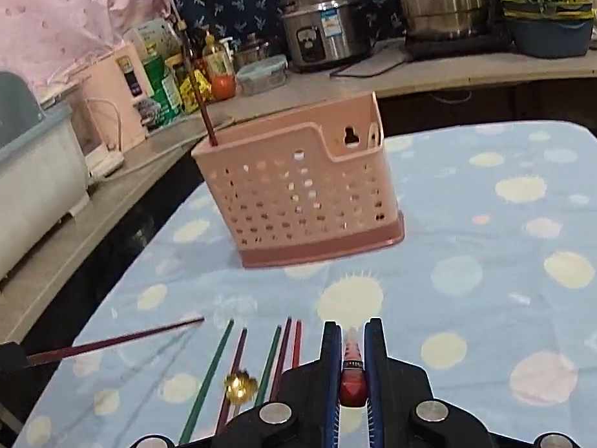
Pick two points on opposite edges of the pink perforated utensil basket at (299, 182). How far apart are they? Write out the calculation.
Actual size ≈ 16.1 cm
Opposite edges: (281, 113), (314, 261)
Size in the image = √((314 - 281)² + (261 - 113)²) = 152 px
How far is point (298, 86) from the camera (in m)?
1.00
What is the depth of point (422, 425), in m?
0.07
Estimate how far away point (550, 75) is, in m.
0.72
